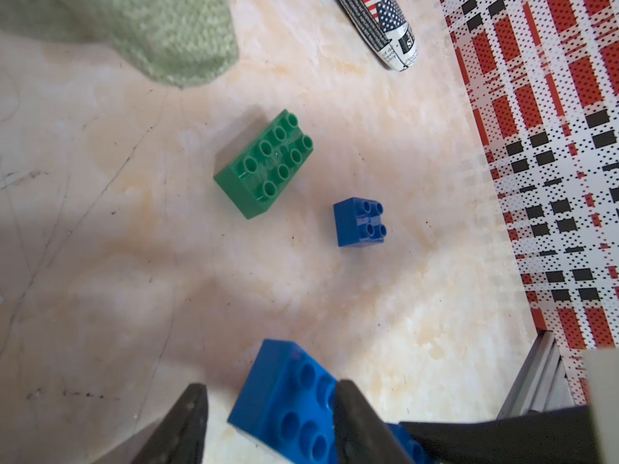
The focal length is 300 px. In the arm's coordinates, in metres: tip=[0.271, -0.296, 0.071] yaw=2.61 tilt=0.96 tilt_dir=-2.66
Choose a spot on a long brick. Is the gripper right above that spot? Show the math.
Long brick: pixel (291, 407)
Where the gripper would land: (258, 394)
Error right in the image ≈ 0.011 m
Error up in the image ≈ -0.005 m
Image right, in the arm's axes = (cos(yaw), sin(yaw)) = (cos(2.61), sin(2.61)) = (-0.862, 0.507)
Image up, in the arm's axes = (-sin(yaw), cos(yaw)) = (-0.507, -0.862)
Move = error right × image right + error up × image up = 0.011 × (-0.862, 0.507) + (-0.005) × (-0.507, -0.862) = (-0.007, 0.010) m
Goal = tip + move = (0.271, -0.296) + (-0.007, 0.010) = (0.264, -0.286) m
Distance to move = √((-0.007)² + 0.010²) = 0.012 m
Lined up (within 0.02 m)? 0.012 < 0.02, so yes
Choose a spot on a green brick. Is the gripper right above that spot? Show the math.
Green brick: pixel (265, 163)
Where the gripper would land: (258, 394)
Error right in the image ≈ 0.027 m
Error up in the image ≈ 0.105 m
Image right, in the arm's axes = (cos(yaw), sin(yaw)) = (cos(2.61), sin(2.61)) = (-0.862, 0.507)
Image up, in the arm's axes = (-sin(yaw), cos(yaw)) = (-0.507, -0.862)
Move = error right × image right + error up × image up = 0.027 × (-0.862, 0.507) + 0.105 × (-0.507, -0.862) = (-0.077, -0.077) m
Goal = tip + move = (0.271, -0.296) + (-0.077, -0.077) = (0.194, -0.373) m
Distance to move = √((-0.077)² + (-0.077)²) = 0.109 m
Lined up (within 0.02 m)? 0.109 ≥ 0.02, so no
